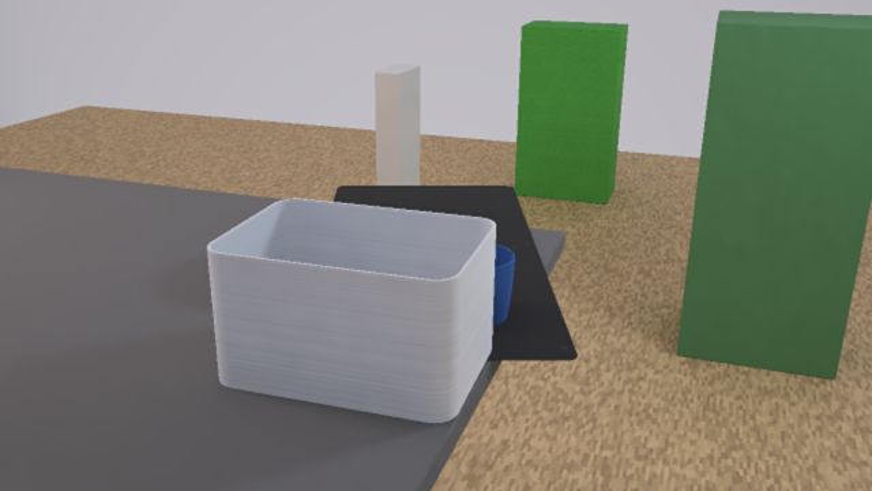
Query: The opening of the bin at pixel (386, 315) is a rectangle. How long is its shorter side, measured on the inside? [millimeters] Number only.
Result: 177
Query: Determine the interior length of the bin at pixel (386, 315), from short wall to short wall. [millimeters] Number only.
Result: 249
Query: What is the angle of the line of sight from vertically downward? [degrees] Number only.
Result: 69
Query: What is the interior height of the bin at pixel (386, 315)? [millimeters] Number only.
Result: 142
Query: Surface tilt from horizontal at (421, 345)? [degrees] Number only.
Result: 90
